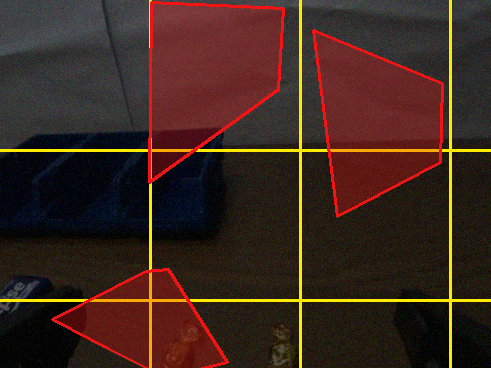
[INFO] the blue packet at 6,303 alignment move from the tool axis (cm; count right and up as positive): (-21, -16)
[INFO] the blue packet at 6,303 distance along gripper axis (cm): 13
